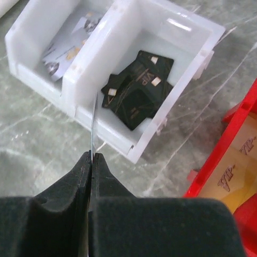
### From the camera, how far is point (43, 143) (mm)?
359 mm

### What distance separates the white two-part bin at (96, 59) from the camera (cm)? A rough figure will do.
29 cm

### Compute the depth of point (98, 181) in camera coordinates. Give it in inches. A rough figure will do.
4 in

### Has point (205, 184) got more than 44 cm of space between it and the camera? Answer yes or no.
no

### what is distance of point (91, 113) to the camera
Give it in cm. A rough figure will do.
31 cm

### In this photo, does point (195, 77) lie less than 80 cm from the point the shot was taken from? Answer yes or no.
yes

